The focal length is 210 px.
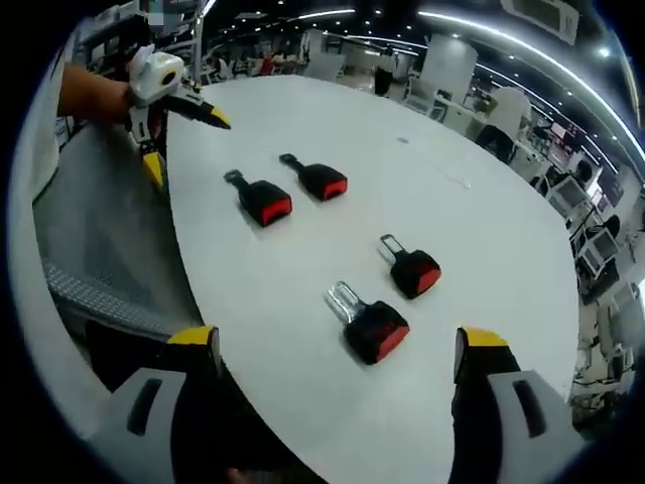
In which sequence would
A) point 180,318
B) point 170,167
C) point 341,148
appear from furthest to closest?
point 341,148, point 170,167, point 180,318

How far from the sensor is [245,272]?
222 millimetres

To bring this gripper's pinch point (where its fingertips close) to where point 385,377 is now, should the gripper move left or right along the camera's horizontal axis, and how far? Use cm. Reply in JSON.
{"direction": "right", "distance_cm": 5.1}

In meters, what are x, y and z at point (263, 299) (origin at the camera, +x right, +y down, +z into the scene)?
(-0.066, 0.059, 0.205)

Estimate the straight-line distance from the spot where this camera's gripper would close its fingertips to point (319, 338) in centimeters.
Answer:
7.2

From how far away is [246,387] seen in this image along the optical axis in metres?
0.14

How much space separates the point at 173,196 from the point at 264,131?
0.28 m

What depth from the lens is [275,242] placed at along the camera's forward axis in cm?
25.7

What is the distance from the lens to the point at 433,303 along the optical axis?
0.774 ft

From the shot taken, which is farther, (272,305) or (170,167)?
(170,167)

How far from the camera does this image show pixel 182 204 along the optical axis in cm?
27.2

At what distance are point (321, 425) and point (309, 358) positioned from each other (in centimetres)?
6.6

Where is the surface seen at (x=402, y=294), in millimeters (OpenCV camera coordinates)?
(88, 62, 237)

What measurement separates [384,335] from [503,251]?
1.212 feet

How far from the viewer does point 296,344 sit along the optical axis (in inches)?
7.16

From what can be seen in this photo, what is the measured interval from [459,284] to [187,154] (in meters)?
0.56

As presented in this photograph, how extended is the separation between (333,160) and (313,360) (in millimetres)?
362

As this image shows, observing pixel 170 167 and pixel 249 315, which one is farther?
pixel 170 167

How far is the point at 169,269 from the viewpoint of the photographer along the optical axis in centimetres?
20.2

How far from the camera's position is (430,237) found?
1.040 ft

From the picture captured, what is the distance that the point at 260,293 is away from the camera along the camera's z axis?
21.0 cm

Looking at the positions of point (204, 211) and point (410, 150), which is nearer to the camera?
point (204, 211)

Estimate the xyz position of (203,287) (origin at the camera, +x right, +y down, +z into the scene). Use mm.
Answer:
(-135, 49, 199)

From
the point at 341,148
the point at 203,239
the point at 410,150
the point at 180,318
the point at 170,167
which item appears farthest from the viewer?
the point at 410,150

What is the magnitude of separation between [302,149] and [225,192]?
196mm

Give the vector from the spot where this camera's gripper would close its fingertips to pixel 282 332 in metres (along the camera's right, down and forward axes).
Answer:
(-0.047, 0.024, 0.062)

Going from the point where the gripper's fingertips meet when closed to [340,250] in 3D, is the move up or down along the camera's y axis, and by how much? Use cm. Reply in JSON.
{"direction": "up", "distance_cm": 5.2}
